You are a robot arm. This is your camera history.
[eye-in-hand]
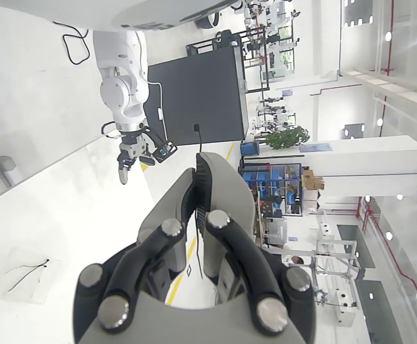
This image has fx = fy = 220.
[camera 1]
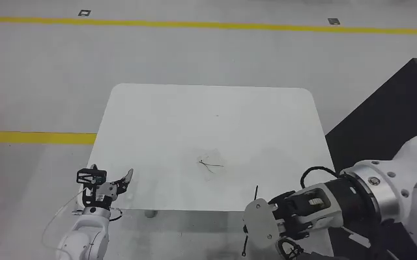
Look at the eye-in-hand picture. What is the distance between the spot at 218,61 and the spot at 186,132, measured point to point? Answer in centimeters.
61

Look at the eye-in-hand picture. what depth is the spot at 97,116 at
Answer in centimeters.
150

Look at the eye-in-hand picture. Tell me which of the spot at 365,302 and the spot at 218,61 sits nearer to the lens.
spot at 218,61

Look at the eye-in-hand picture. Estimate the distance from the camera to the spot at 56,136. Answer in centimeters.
119

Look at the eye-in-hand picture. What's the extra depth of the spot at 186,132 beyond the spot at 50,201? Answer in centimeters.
139

